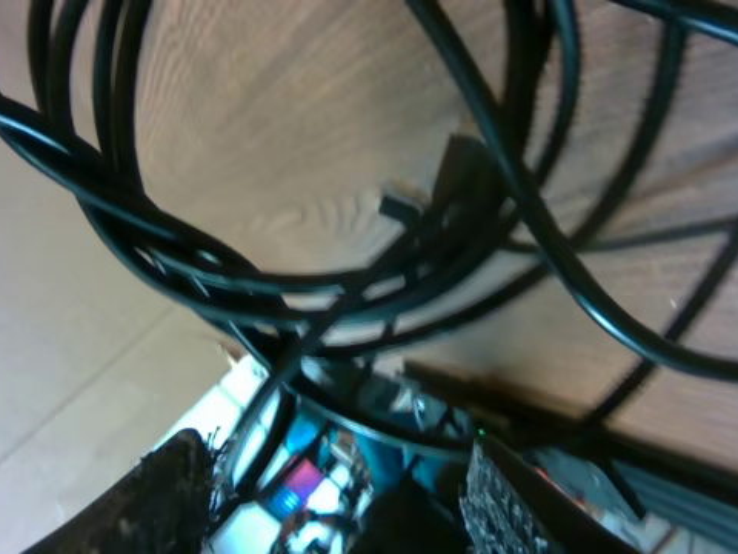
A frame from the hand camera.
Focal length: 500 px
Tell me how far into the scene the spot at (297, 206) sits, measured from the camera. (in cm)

40.8 centimeters

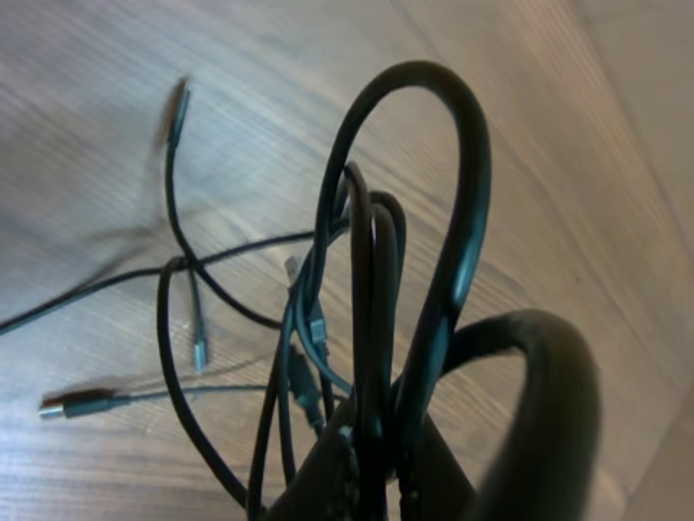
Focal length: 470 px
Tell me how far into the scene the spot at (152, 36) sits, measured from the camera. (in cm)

29.2 centimeters

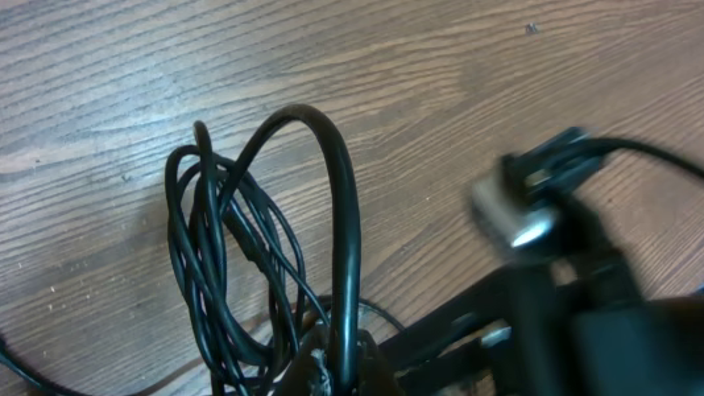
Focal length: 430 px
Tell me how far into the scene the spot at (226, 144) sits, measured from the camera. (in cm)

30.6 centimeters

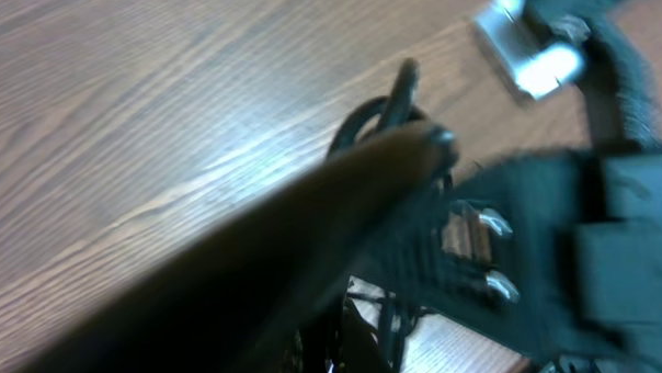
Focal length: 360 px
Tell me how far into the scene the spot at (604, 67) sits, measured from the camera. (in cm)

11.6 centimeters

